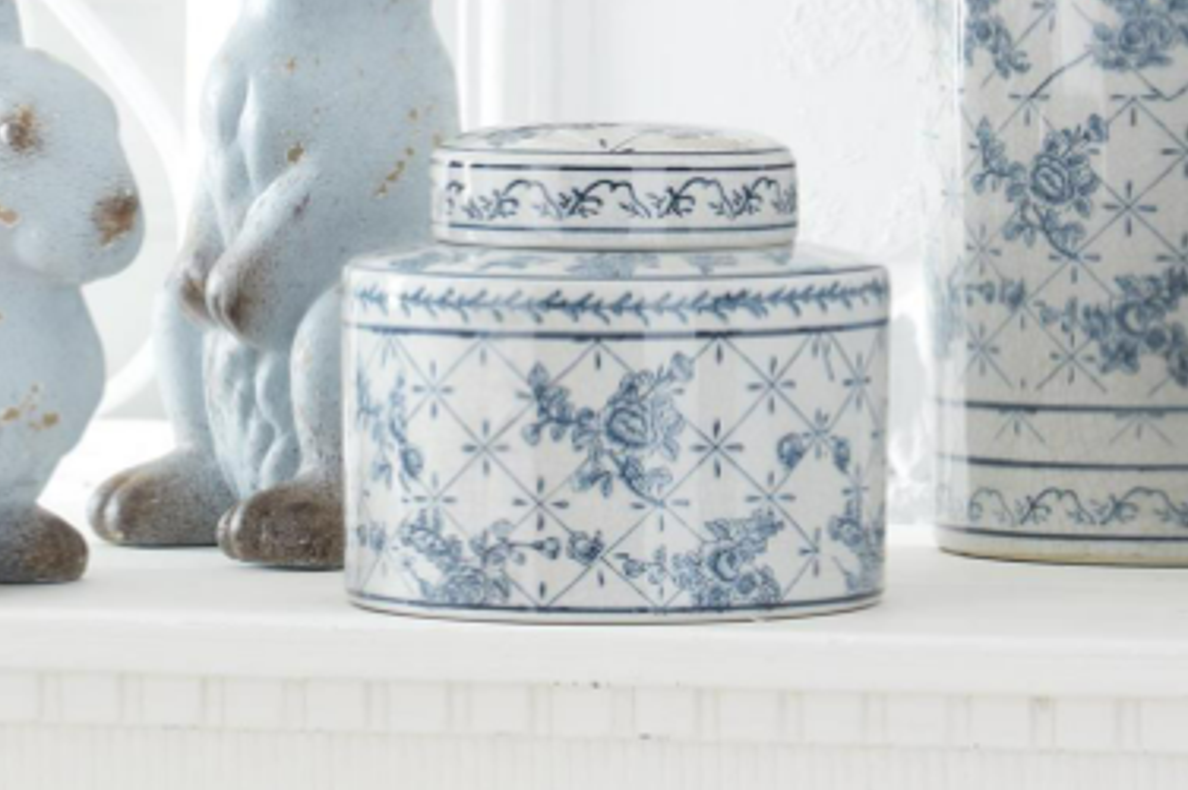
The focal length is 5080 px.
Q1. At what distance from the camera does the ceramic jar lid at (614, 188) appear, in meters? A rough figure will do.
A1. That's 1.65 meters.

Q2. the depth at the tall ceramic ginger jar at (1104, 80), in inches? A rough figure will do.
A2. 70 inches from the camera.

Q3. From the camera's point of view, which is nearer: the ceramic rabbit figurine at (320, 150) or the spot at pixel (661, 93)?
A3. I'd say the ceramic rabbit figurine at (320, 150).

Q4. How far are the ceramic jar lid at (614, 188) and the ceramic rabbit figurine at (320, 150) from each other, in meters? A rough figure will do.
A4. Estimated: 0.15 meters.

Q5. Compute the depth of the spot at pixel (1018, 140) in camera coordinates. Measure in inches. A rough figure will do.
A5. Approximately 70 inches.

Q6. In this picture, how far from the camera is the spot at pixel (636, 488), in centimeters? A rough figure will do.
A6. Somewhere near 162 centimeters.

